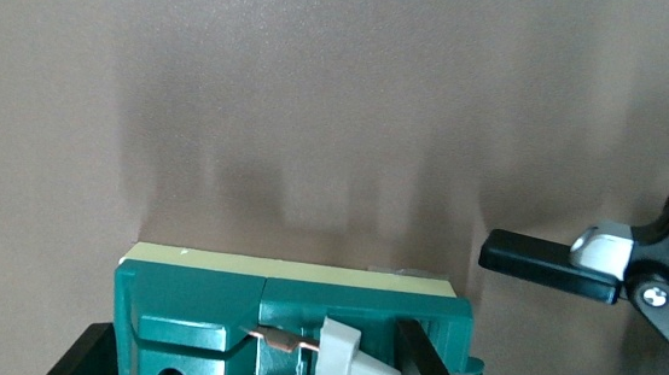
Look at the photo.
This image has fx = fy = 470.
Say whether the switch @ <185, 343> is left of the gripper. yes
